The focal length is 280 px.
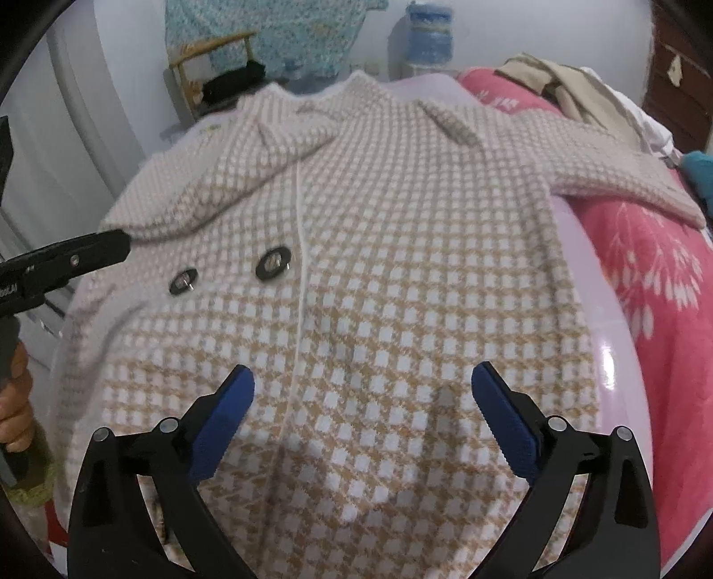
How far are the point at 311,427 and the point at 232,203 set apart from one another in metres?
0.19

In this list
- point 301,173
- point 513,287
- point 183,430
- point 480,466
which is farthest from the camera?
point 301,173

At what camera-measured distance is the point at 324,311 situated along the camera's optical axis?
149 millimetres

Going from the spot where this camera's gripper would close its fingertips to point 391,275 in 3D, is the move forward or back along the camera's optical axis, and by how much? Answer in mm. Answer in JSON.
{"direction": "forward", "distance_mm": 32}

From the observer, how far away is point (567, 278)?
0.12 metres

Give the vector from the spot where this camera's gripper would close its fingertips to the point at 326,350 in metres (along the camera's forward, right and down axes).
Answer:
(0.010, -0.020, -0.006)

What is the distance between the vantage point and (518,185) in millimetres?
180

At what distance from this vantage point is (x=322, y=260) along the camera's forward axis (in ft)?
0.55

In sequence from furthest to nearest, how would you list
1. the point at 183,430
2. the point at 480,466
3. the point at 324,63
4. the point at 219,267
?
the point at 324,63, the point at 219,267, the point at 480,466, the point at 183,430

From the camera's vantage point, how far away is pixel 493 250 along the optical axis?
0.16m

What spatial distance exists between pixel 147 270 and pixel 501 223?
289 mm

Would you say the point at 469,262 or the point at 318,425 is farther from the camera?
the point at 469,262

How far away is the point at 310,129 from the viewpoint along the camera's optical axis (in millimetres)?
250

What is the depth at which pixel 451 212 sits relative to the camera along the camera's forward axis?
7.25 inches

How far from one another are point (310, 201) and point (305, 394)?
5.78 inches

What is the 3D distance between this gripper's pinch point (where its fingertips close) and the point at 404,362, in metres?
0.02

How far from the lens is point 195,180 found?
20.9 cm

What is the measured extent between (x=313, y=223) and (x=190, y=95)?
4.304 ft

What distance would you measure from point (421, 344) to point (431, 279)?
0.133ft

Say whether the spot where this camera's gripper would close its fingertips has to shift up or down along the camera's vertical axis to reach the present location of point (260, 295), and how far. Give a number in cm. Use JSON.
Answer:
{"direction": "up", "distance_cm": 3.5}

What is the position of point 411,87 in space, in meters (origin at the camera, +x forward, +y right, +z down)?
(0.375, 0.083, -0.357)

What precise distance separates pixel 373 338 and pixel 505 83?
49.7 centimetres

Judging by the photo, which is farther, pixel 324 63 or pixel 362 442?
pixel 324 63

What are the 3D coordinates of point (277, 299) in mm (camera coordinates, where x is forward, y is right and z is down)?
(150, -48, 4)

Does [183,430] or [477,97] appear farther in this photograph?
[477,97]

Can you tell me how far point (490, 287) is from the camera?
14.5 cm

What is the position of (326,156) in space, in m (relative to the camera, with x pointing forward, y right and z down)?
(0.252, -0.038, -0.138)
